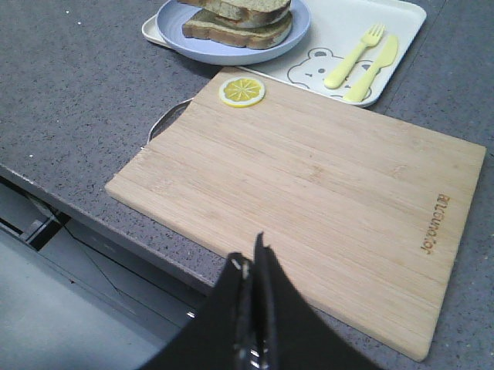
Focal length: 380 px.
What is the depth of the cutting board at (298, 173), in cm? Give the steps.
Physical size ~ 32.1 cm
Edges: (183, 112), (454, 256)
Size in the image = sqrt((454 - 183)**2 + (256 - 112)**2) = 307 px
Depth = focal length * physical size / size in the image = 380 * 32.1 / 307 = 39.7 cm
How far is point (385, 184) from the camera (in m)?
0.380
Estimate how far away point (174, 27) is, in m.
0.570
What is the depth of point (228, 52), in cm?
53.4
